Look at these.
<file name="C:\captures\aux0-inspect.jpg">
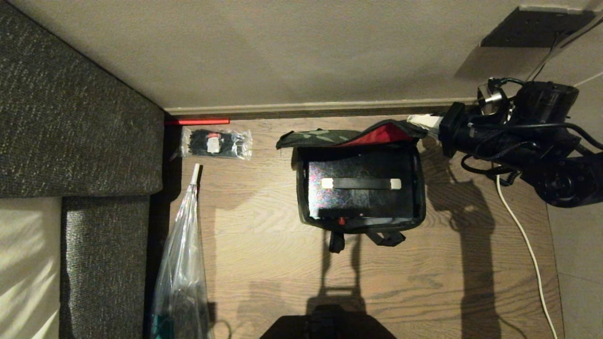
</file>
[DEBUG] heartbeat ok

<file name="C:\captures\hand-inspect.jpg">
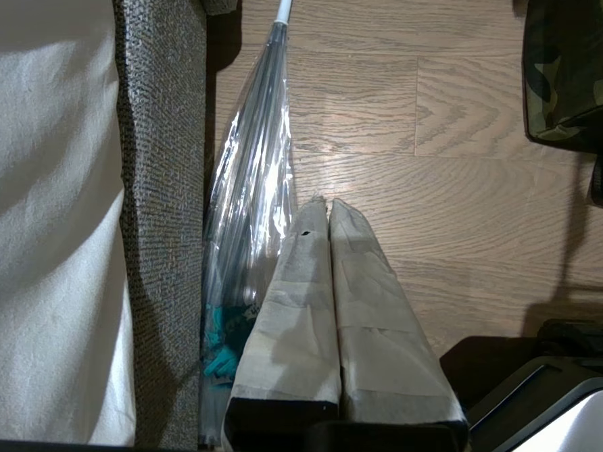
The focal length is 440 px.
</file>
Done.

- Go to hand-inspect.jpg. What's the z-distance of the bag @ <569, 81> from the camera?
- roughly 0.504 metres
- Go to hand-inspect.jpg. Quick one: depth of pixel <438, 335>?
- roughly 0.580 metres
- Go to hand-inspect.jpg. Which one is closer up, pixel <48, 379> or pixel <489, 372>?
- pixel <48, 379>
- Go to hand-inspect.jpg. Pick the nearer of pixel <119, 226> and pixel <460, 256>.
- pixel <119, 226>
